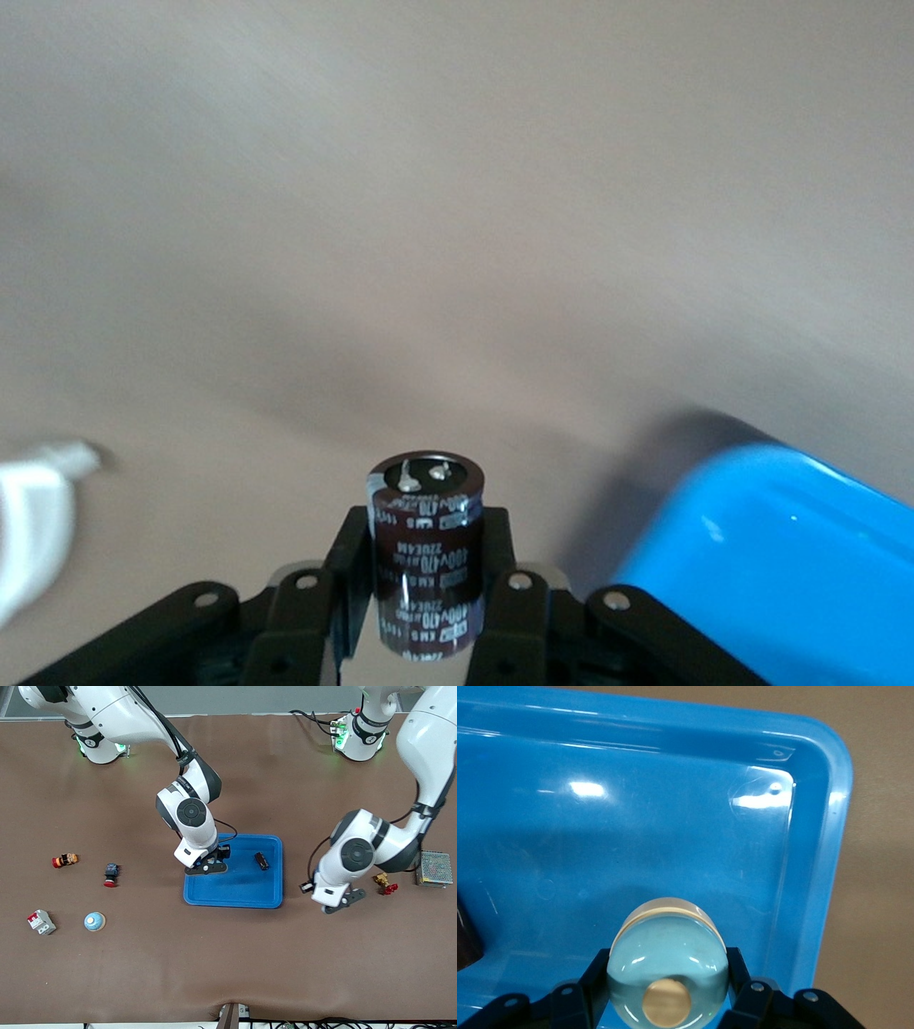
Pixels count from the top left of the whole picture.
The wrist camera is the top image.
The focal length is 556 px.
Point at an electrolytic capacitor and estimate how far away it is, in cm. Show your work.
Pixel: (423, 551)
Edges: (374, 555), (481, 555)
Span in the image = 481 - 374 = 107 px
True span ≈ 2.6 cm
Distance = focal length × true span / span in the image = 556 × 2.6 / 107 = 13.5 cm
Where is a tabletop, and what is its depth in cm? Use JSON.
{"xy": [428, 216], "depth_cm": 22.8}
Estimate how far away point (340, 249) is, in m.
0.233
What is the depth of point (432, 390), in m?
0.245
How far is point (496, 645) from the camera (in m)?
0.090
